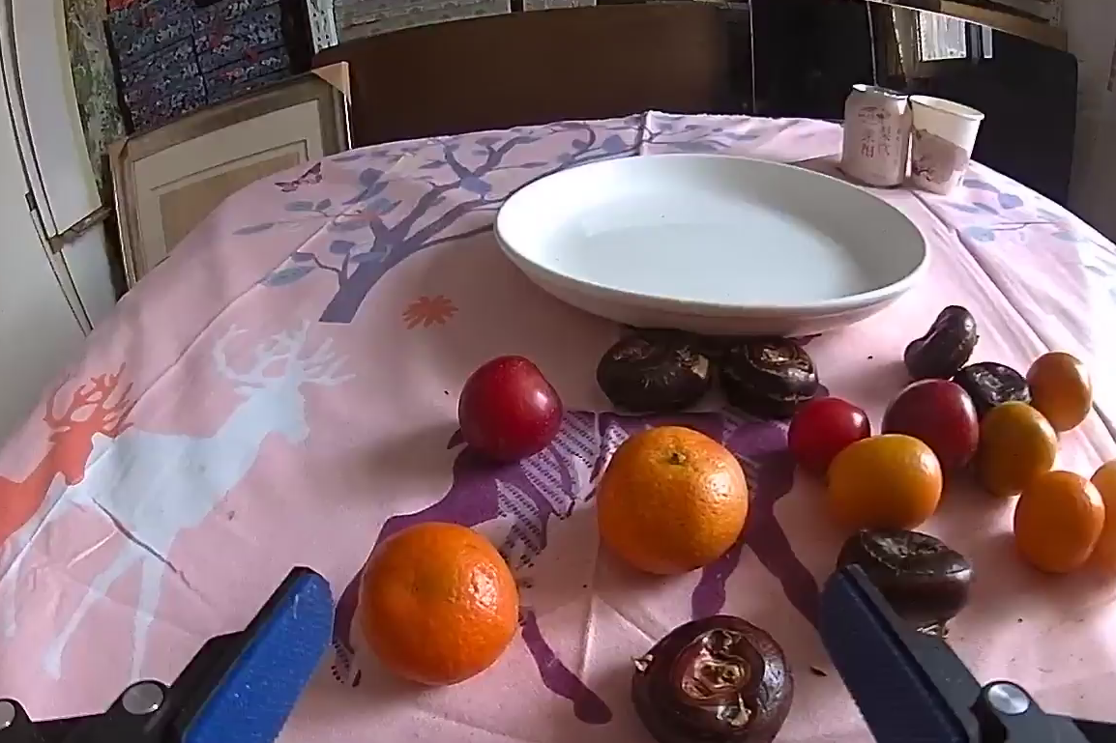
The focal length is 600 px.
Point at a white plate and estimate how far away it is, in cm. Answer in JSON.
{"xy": [724, 245], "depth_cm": 35.6}
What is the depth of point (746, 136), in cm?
58.6
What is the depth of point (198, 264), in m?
0.410
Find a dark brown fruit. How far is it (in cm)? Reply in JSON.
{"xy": [923, 577], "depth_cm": 13.6}
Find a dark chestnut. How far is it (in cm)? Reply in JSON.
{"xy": [714, 686], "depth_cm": 13.2}
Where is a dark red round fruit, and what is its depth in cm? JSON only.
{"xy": [510, 407], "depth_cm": 21.2}
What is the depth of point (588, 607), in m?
0.177
